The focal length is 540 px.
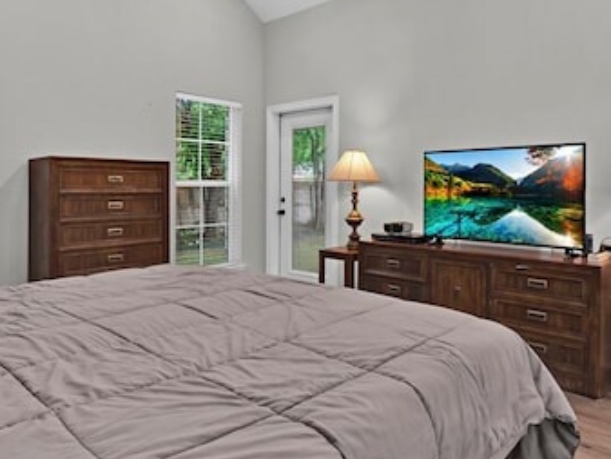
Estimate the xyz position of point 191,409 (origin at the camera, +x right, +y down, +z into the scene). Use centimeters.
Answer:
(-23, 36, 110)

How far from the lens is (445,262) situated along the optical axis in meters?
3.62

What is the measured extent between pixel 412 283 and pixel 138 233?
2067 millimetres

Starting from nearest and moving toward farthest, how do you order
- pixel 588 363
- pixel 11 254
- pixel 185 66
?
pixel 588 363 → pixel 11 254 → pixel 185 66

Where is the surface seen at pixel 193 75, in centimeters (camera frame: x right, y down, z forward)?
(-101, -139, 500)

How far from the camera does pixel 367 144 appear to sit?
4737 millimetres

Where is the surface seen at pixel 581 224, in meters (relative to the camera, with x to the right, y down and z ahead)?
(1.73, -0.03, 3.33)

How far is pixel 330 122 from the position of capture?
510 cm

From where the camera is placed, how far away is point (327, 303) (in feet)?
6.61

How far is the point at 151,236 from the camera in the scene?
165 inches

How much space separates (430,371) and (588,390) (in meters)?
2.12

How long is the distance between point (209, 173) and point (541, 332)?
11.0 ft

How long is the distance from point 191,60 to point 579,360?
3.96m

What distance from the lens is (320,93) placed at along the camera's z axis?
5.09 metres

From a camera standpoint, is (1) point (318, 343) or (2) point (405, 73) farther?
(2) point (405, 73)

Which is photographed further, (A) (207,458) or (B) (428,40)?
(B) (428,40)

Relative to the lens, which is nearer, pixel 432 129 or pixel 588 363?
pixel 588 363

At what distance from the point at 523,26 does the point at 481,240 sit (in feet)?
4.99

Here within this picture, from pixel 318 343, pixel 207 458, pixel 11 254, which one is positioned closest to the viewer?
pixel 207 458

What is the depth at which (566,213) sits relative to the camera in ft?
11.1

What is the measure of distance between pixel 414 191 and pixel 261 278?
2.29 meters

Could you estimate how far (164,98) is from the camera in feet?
15.7

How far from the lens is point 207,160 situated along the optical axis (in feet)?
17.3
